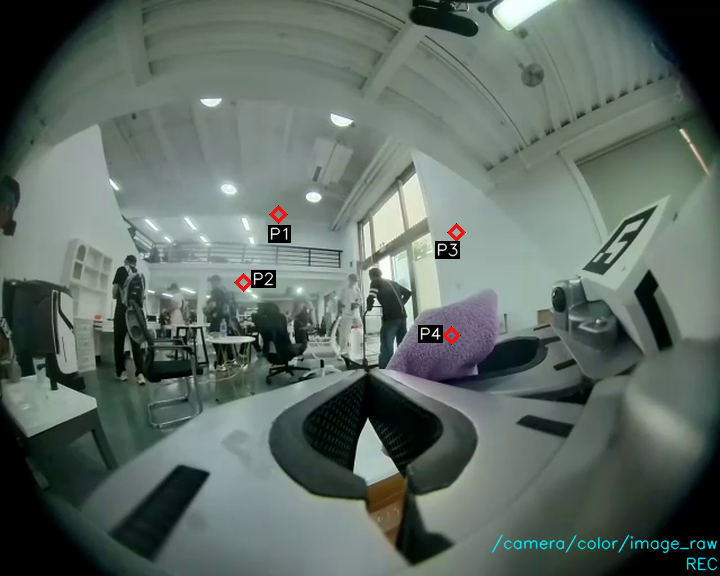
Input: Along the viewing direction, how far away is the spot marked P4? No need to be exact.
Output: 0.1 m.
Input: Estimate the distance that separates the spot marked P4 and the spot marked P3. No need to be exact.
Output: 2.9 m.
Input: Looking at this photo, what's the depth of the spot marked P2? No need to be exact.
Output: 4.9 m.
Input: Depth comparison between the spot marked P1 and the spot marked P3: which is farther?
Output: The spot marked P1.
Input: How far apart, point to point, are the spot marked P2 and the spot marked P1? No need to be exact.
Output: 2.7 m.
